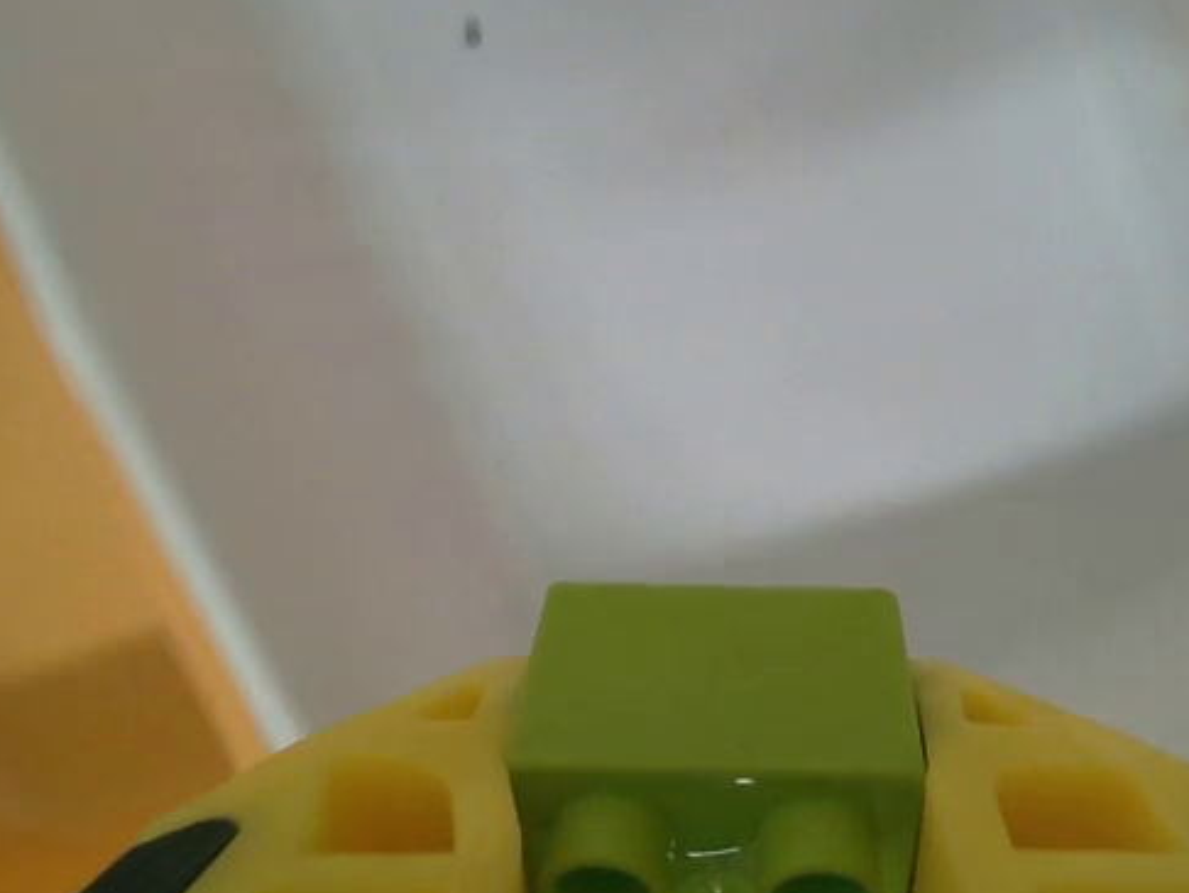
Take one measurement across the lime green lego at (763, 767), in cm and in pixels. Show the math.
True span ~ 3.0 cm
Edge pixels: (510, 767), (923, 767)
Apparent span = 923 - 510 = 413 px
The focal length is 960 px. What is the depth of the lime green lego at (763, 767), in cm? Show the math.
Distance from the camera = focal length * true span / apparent span = 960 * 3.0 / 413 = 7.0 cm
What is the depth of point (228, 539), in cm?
13.1
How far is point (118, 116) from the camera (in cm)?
13.6
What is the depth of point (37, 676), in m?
0.218
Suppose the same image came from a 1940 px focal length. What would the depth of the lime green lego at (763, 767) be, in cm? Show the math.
Distance from the camera = focal length * true span / apparent span = 1940 * 3.0 / 413 = 14.1 cm
